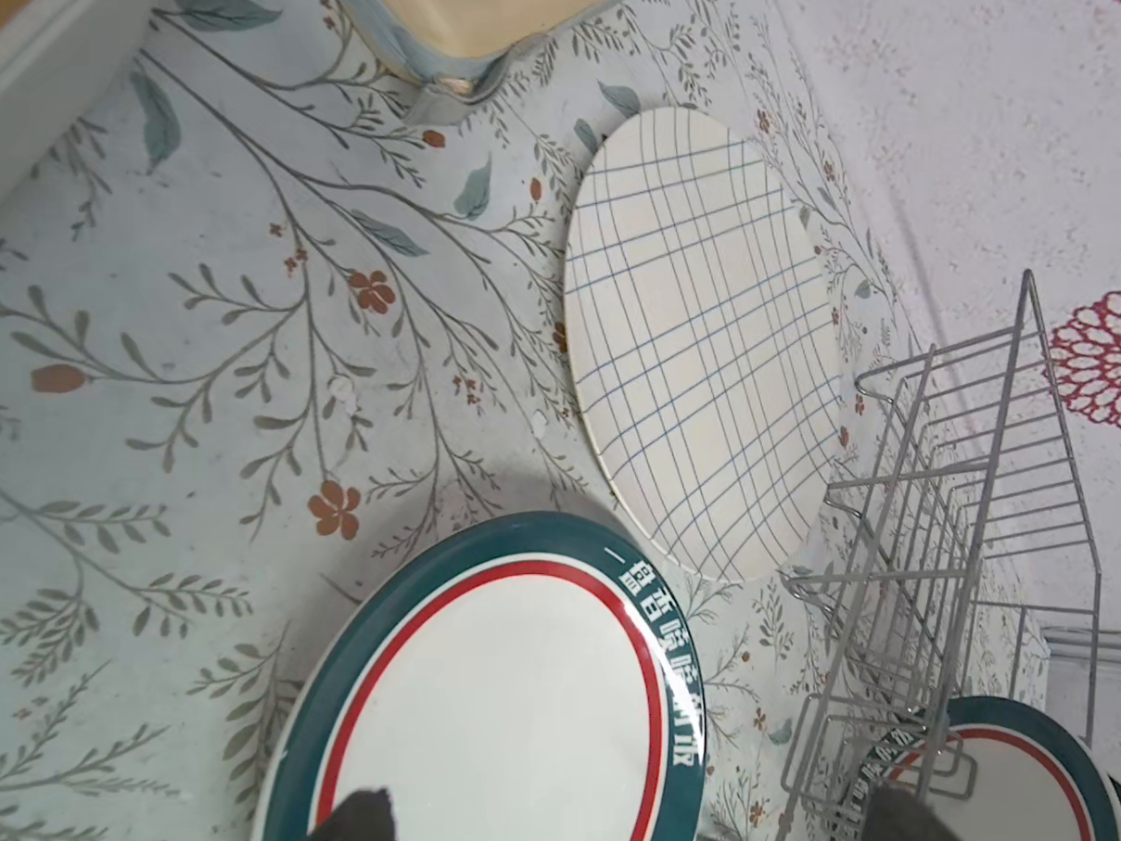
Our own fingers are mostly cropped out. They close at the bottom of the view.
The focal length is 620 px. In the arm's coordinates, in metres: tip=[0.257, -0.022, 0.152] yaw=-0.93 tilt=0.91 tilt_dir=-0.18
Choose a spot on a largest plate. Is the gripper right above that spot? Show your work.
Largest plate: pixel (500, 694)
Going straight down, the gripper lands at: (624, 828)
Error right in the picture ≈ 0.073 m, after correcting for the viewing angle (in raw pixels, the point is left of the landing spot)
Error up in the picture ≈ -0.018 m, after correcting for the viewing angle (in raw pixels, the point is above the landing spot)
Picture right, in the arm's axes = (cos(yaw), sin(yaw)) = (cos(-0.93), sin(-0.93)) = (0.598, -0.802)
Picture up, in the arm's axes = (-sin(yaw), cos(yaw)) = (0.802, 0.598)
Move = error right * picture right + error up * picture up = 0.073 * (0.598, -0.802) + (-0.018) * (0.802, 0.598) = (0.029, -0.069) m
Target = tip + move = (0.257, -0.022) + (0.029, -0.069) = (0.286, -0.091) m
Distance to move = sqrt(0.029^2 + (-0.069)^2) = 0.075 m
Lined up (within 0.02 m)? 0.075 >= 0.02, so no
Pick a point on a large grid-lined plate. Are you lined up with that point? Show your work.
Large grid-lined plate: pixel (697, 304)
Going straight down, the gripper lands at: (624, 828)
Error right in the picture ≈ 0.199 m
Error up in the picture ≈ 0.165 m
Picture right, in the arm's axes = (cos(yaw), sin(yaw)) = (cos(-0.93), sin(-0.93)) = (0.598, -0.802)
Picture up, in the arm's axes = (-sin(yaw), cos(yaw)) = (0.802, 0.598)
Move = error right * picture right + error up * picture up = 0.199 * (0.598, -0.802) + 0.165 * (0.802, 0.598) = (0.251, -0.061) m
Target = tip + move = (0.257, -0.022) + (0.251, -0.061) = (0.508, -0.083) m
Distance to move = sqrt(0.251^2 + (-0.061)^2) = 0.258 m
Lined up (within 0.02 m)? 0.258 >= 0.02, so no
